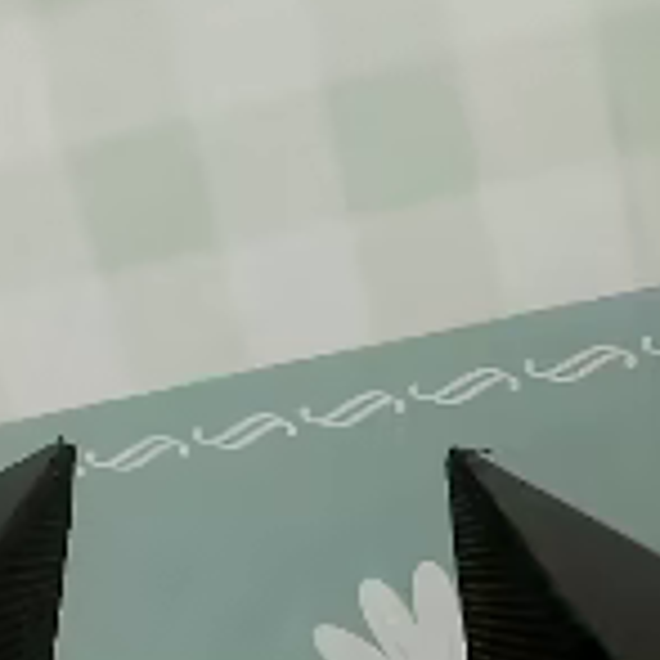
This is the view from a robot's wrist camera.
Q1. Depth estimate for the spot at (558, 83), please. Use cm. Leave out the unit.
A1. 31.2

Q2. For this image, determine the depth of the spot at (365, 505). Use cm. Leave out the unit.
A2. 34.1

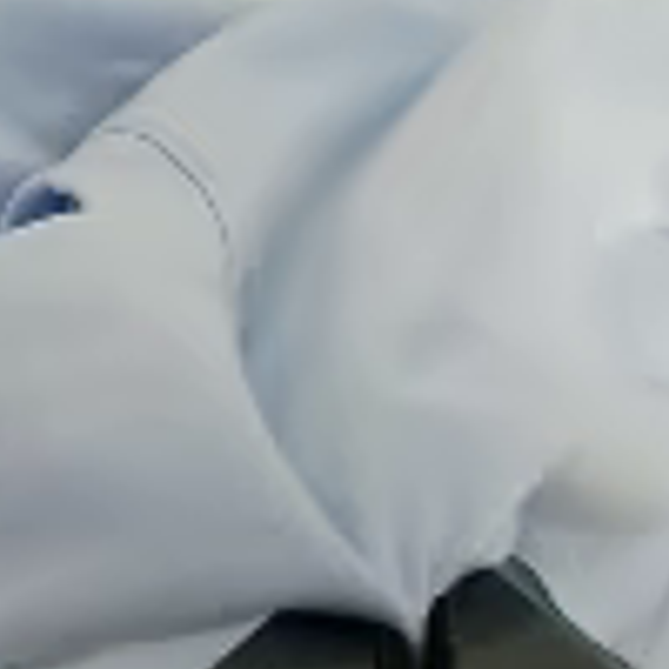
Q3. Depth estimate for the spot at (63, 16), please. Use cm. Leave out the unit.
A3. 34.6

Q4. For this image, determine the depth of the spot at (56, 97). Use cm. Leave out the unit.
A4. 34.6

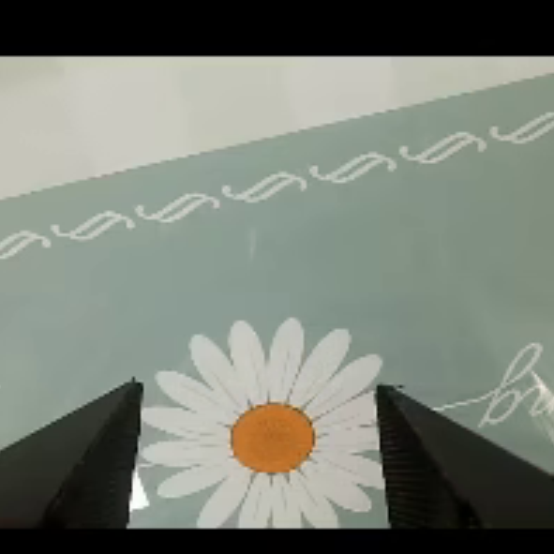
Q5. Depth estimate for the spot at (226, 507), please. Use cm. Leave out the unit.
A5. 31.4

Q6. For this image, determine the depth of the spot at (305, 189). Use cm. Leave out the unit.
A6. 26.5

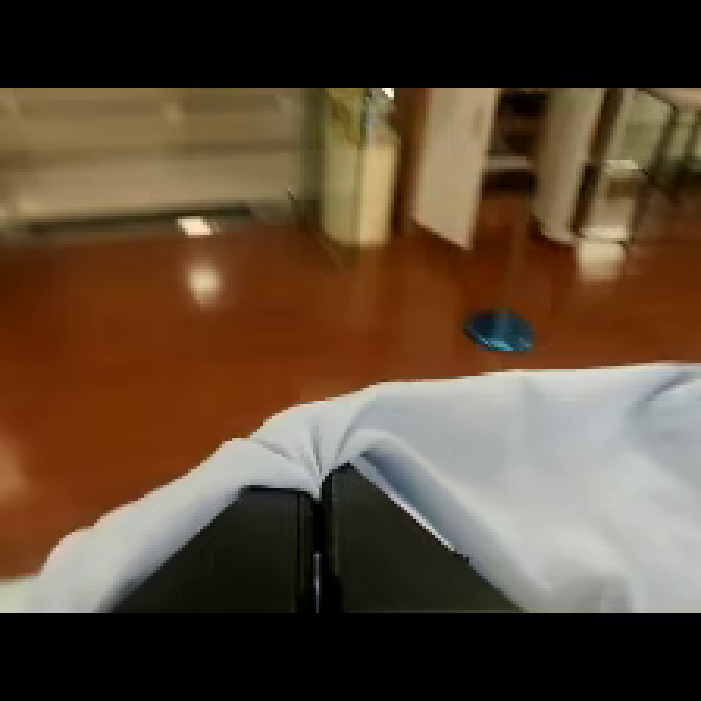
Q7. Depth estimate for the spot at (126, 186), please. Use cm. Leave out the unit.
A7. 291.6

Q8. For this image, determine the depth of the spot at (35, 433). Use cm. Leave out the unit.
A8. 200.0

